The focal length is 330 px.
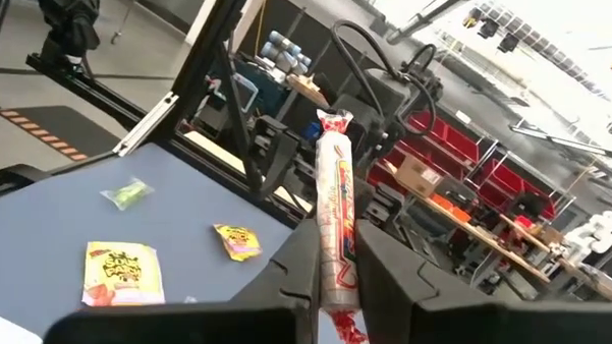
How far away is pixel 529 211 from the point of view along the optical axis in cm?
411.9

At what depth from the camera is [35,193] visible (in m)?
0.364

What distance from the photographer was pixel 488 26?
427.5 cm

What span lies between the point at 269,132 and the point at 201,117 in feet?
8.689

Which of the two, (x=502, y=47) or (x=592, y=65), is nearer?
(x=592, y=65)

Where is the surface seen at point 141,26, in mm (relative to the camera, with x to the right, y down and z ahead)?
(-2660, -2338, 5312)

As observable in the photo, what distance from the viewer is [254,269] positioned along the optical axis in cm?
47.9

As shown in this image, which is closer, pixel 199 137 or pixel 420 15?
pixel 199 137

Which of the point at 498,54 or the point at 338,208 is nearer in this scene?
the point at 338,208

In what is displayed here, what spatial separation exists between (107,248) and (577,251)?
3.898 metres

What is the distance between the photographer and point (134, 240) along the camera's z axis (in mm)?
393

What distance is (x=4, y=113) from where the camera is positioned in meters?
1.814

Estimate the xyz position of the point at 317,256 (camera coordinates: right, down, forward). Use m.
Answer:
(0.003, 0.021, 0.080)

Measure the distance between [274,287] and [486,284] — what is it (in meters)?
4.537

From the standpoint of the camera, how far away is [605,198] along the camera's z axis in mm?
4438

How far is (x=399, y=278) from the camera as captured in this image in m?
0.068

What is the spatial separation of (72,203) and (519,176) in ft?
17.044

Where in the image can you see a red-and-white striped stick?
(336,230)
